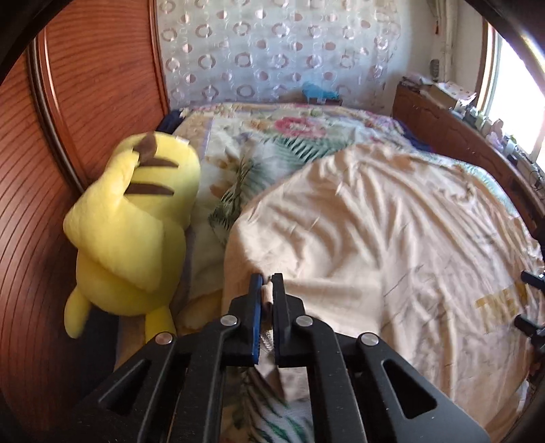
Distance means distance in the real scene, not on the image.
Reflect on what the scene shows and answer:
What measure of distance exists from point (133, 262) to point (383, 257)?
294 mm

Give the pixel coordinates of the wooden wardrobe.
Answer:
[68, 119]

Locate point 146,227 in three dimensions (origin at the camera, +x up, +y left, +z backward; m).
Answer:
(0.003, 0.172, -0.267)

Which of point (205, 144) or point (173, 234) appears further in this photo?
point (205, 144)

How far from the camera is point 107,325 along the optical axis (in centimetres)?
29.8

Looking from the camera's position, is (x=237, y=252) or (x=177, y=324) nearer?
(x=237, y=252)

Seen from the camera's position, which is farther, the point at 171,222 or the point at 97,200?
the point at 171,222

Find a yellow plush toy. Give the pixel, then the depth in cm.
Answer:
(133,232), 24.8 cm

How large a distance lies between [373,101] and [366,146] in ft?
6.535

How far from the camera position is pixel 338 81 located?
1.524 metres

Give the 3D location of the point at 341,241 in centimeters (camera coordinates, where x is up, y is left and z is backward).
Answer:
(-1.1, -6.6, -18.2)

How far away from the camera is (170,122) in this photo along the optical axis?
83.6cm

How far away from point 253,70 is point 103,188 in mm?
1788

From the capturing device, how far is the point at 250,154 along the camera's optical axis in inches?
11.23

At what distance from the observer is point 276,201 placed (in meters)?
0.219

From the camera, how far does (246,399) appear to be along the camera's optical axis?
110mm

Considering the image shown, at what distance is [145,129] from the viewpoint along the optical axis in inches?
27.47

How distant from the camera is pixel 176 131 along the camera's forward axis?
760mm

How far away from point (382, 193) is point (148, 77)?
3.256ft
